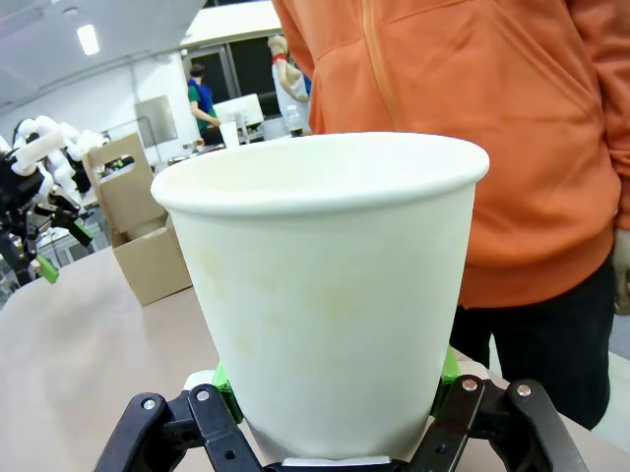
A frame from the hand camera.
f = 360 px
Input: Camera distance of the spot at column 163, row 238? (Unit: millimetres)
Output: approx. 438mm
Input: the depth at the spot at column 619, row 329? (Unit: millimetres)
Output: approx. 1157mm
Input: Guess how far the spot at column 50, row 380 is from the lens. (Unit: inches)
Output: approx. 12.6in
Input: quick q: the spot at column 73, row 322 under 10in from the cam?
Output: no
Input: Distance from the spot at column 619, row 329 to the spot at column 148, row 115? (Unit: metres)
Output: approx. 6.635m
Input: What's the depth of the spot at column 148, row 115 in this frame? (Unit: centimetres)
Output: approx. 550.1cm
